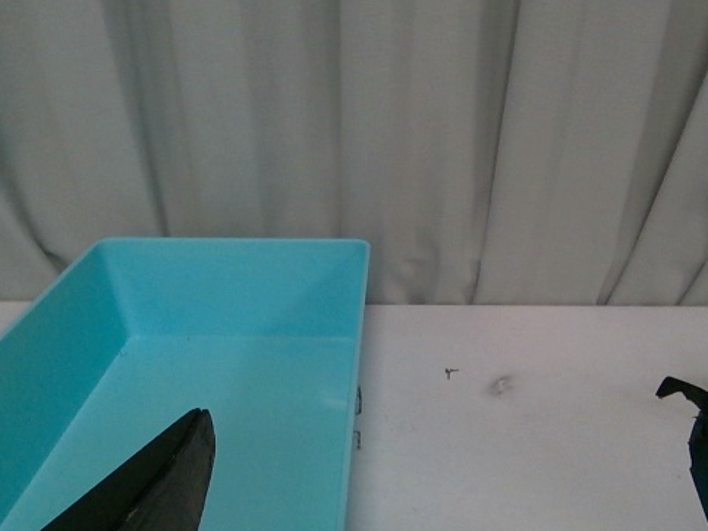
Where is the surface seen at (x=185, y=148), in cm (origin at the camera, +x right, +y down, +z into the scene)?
(-14.5, -10.0, 51.8)

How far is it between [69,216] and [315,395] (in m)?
0.291

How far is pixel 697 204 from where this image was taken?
1.709 ft

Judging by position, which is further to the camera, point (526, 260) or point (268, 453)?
point (526, 260)

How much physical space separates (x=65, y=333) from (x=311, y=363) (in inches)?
7.84

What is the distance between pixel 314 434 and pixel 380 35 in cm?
30.8

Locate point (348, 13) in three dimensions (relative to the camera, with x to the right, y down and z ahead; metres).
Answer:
(-0.004, -0.187, 0.443)

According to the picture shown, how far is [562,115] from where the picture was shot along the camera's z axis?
0.473 meters

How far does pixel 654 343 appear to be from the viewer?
0.543m

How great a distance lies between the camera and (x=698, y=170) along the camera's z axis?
501mm

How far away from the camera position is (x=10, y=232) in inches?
22.53

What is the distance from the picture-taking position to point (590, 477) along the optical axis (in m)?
0.407

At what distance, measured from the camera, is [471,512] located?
385 mm

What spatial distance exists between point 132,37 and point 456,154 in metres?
0.277

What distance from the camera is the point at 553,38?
1.448ft

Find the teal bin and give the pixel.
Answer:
(213, 260)

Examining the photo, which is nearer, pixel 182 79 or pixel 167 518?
pixel 167 518

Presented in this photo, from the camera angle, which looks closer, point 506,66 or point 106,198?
point 506,66
